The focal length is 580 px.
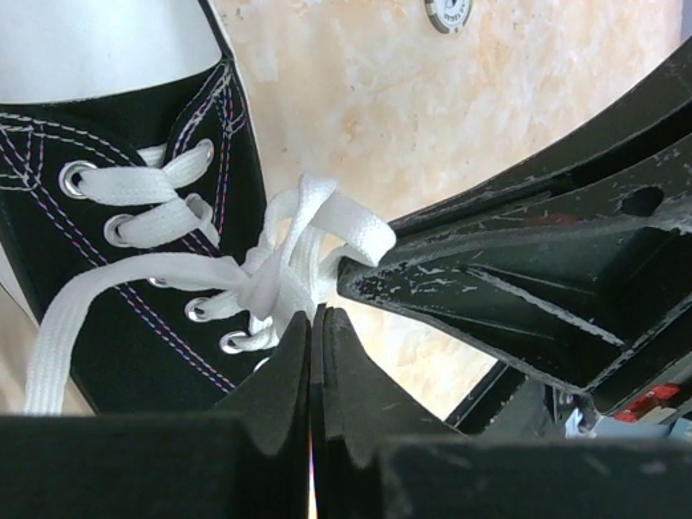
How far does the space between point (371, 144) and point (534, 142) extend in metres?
0.177

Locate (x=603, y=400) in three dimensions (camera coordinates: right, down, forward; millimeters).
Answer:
(73, 40, 167)

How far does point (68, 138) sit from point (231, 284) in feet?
0.178

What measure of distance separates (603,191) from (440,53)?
0.604ft

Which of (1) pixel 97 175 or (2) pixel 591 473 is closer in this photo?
(2) pixel 591 473

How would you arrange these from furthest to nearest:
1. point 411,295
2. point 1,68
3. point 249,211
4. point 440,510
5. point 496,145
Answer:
point 496,145 → point 249,211 → point 411,295 → point 1,68 → point 440,510

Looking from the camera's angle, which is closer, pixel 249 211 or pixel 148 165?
pixel 148 165

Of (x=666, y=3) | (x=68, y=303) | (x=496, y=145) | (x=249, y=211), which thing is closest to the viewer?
(x=68, y=303)

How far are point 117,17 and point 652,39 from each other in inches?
21.93

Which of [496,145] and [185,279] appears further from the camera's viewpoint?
[496,145]

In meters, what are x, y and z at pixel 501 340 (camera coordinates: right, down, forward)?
(0.046, 0.024, 0.172)

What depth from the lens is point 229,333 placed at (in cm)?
17.2

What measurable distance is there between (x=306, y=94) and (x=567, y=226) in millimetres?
133

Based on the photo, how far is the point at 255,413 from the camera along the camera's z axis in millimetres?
81

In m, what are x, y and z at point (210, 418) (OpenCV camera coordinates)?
(-0.008, 0.010, 0.034)

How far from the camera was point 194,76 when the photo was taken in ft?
0.511

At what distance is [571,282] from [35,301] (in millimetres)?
144

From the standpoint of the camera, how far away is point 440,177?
321 mm

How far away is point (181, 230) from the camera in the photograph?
0.149 meters

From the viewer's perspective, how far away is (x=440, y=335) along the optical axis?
353 millimetres

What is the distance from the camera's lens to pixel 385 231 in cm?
15.4

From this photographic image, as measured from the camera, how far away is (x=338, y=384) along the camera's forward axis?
9.5cm

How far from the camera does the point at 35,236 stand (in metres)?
0.136
